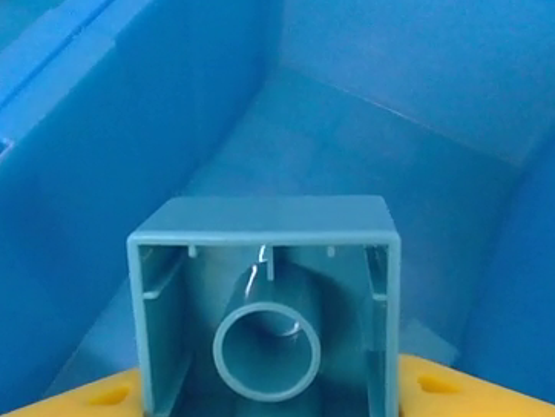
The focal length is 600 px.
Looking at the light blue brick at pixel 264,331 and pixel 226,166, the one further back is pixel 226,166.
Relative to the camera, pixel 431,353 sits at a depth of 235 mm.
Pixel 431,353 and the light blue brick at pixel 264,331 are 169 mm apart.
The distance between the lens and pixel 410,362 is 90 mm.
